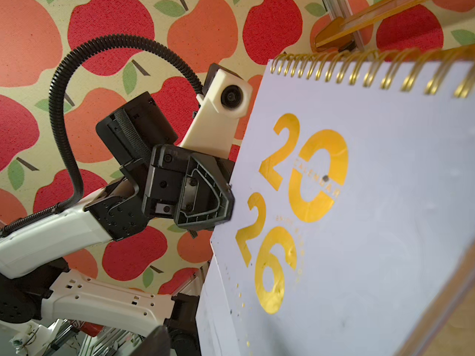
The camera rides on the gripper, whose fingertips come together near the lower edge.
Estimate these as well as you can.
What does the arm have to do, in the gripper's frame, to bring its fingertips to the lilac cover at column 386, row 234?
=> 32 millimeters right, then 51 millimeters up, then 8 millimeters back
